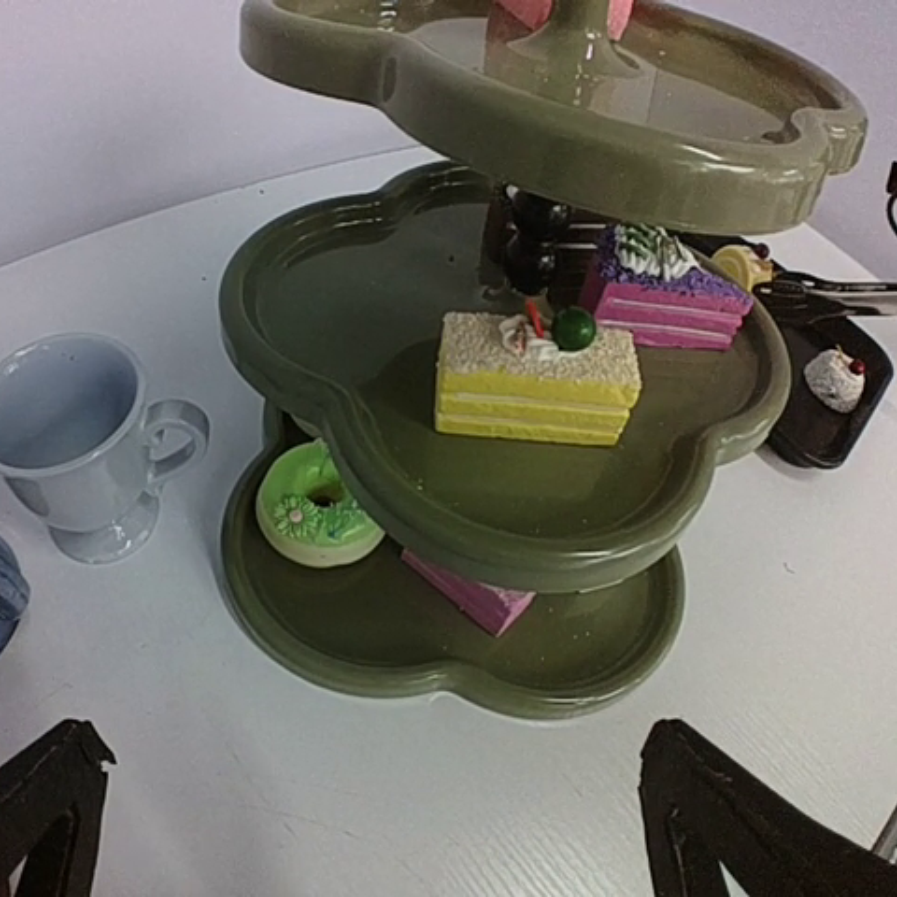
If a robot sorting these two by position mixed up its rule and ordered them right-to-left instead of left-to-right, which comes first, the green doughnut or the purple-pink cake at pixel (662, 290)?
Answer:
the purple-pink cake
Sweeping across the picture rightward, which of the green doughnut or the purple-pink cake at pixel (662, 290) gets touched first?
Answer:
the green doughnut
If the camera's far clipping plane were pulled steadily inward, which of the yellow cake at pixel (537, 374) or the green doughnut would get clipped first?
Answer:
the green doughnut
